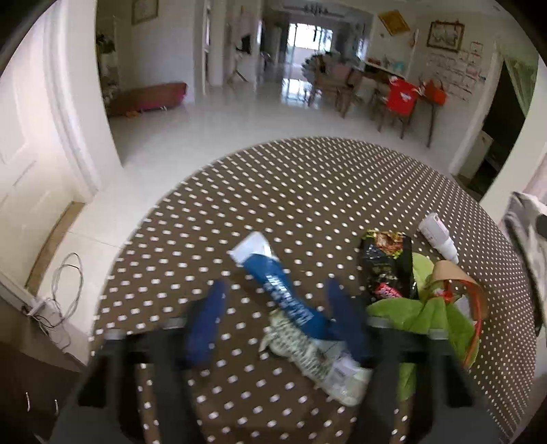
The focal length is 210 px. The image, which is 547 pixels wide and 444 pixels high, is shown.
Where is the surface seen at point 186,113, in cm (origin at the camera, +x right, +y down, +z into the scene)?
(-129.9, -167.1, 248.0)

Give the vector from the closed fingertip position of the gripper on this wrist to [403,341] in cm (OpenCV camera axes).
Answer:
(4.8, 0.7, -6.9)

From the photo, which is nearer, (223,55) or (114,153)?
(114,153)

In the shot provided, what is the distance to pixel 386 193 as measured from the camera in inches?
9.50

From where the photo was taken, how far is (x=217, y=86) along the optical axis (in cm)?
356.5

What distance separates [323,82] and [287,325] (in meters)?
3.71

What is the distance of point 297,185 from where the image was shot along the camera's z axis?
8.97 inches

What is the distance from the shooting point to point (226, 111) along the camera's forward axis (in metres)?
2.56

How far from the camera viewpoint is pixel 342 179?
0.24 meters

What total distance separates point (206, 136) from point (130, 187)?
3.267ft

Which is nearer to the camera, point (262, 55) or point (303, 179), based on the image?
point (303, 179)

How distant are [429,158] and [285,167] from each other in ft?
11.36

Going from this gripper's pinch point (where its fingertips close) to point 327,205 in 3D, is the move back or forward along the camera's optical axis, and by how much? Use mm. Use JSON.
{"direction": "forward", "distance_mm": 83}

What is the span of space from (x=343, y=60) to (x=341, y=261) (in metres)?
5.69

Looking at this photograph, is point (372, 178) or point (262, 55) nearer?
point (372, 178)

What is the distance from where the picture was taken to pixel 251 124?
2.30 meters

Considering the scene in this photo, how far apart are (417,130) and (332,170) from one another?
4322 millimetres

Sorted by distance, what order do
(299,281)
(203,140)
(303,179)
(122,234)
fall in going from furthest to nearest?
1. (203,140)
2. (122,234)
3. (303,179)
4. (299,281)

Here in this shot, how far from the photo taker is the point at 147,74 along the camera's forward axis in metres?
2.30

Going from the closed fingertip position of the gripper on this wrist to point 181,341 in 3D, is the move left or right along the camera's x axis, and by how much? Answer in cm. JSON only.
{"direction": "left", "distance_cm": 3.6}

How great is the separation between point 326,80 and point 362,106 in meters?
1.16

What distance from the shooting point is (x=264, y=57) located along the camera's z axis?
12.457 ft

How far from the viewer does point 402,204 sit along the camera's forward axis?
0.762ft

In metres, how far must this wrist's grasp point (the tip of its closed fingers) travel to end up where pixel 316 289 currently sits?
0.04

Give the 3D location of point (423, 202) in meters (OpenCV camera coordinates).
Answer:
(0.206, -0.041, 0.246)

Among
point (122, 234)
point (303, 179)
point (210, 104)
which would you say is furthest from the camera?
point (210, 104)

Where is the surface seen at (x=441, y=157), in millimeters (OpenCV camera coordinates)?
(2691, -1207, 2546)
